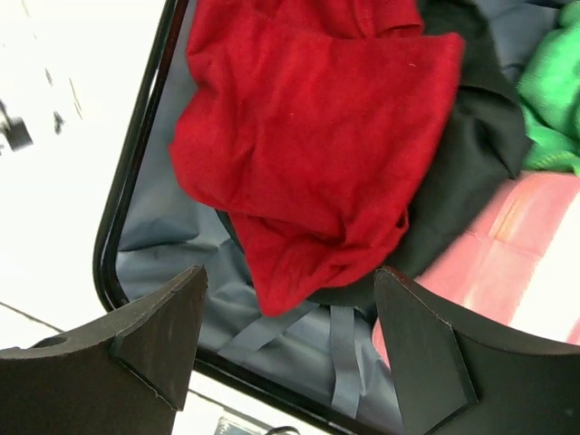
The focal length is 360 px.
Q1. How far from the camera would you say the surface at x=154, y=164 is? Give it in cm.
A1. 30.6 cm.

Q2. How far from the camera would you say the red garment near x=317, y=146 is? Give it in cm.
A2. 29.8 cm.

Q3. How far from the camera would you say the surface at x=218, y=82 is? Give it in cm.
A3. 28.3 cm.

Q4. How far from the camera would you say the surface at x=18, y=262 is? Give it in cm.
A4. 46.3 cm.

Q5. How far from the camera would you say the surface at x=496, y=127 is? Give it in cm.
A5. 21.8 cm.

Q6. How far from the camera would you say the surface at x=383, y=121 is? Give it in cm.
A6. 26.7 cm.

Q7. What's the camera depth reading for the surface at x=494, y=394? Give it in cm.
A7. 6.2 cm.

